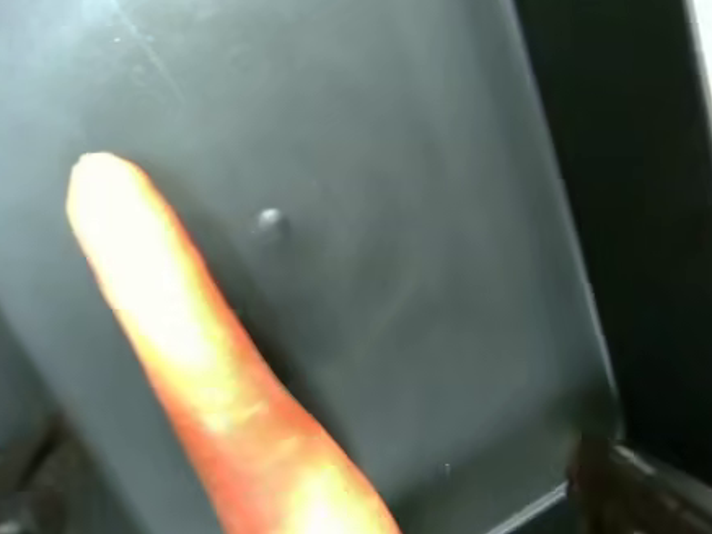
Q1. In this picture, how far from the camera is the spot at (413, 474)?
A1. 0.158 m.

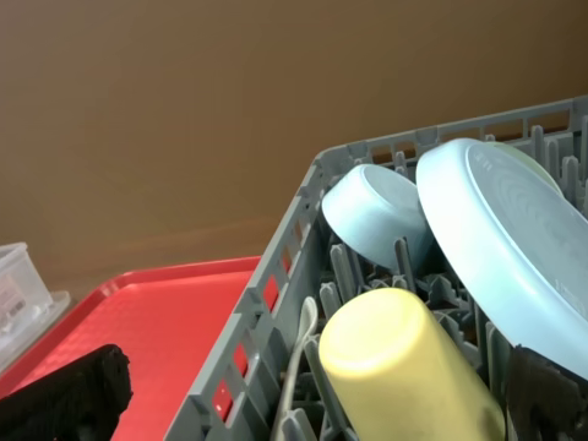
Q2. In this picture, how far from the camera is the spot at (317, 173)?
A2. 0.519 m.

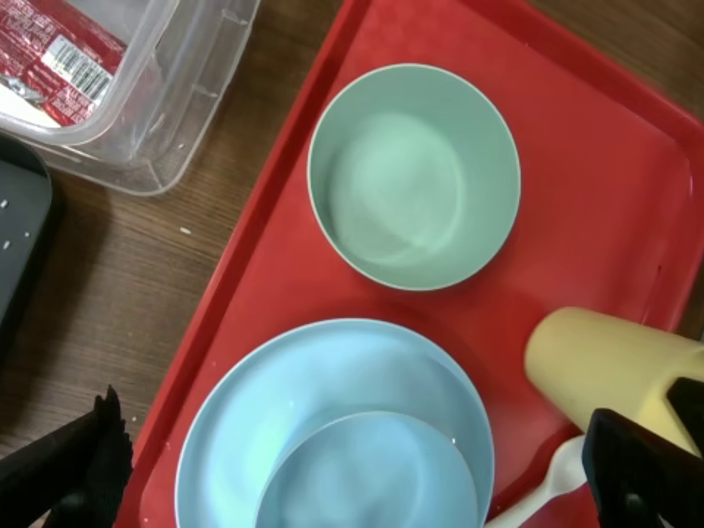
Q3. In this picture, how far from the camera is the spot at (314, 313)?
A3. 0.285 m.

